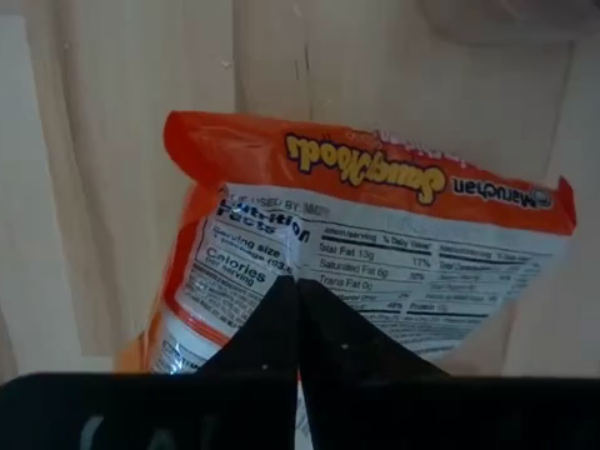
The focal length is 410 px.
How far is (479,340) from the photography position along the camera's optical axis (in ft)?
0.72

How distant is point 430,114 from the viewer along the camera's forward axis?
0.18 m

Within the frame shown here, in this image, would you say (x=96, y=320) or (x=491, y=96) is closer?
(x=491, y=96)

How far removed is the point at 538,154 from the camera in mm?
190

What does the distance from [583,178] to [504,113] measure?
4.8 centimetres

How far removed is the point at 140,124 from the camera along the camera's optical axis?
18.2cm

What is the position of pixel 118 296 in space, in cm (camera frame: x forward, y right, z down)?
(20.8, -9.7, 3.8)

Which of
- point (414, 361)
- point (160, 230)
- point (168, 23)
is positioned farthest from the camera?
point (160, 230)

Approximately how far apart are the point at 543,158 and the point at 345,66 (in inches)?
3.84

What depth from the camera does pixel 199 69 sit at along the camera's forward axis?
0.576 ft

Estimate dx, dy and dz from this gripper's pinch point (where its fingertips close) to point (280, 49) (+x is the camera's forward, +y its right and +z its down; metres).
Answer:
(0.064, -0.009, -0.096)

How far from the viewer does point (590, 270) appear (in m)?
0.21

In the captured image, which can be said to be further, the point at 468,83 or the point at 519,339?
the point at 519,339

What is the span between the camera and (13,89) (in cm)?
17.6

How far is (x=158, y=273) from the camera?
8.03 inches

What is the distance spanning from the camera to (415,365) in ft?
0.21

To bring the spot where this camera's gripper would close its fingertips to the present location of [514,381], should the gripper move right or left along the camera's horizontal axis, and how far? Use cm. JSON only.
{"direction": "right", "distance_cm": 1.9}

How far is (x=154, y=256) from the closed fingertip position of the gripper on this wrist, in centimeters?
11.8

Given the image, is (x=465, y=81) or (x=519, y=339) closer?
(x=465, y=81)

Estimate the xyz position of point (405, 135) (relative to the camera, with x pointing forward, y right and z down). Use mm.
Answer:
(186, 47, -40)

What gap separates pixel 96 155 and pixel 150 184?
0.094ft

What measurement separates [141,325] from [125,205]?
68 millimetres

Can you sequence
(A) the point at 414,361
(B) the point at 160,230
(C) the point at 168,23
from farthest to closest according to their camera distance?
(B) the point at 160,230 → (C) the point at 168,23 → (A) the point at 414,361

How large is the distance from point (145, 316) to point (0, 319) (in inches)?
3.33

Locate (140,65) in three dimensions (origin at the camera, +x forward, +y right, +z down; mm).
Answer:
(174, -71, -71)

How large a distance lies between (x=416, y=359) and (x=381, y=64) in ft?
0.48

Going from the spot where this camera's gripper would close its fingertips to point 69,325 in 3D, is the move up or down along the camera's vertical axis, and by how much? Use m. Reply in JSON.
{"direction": "down", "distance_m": 0.036}
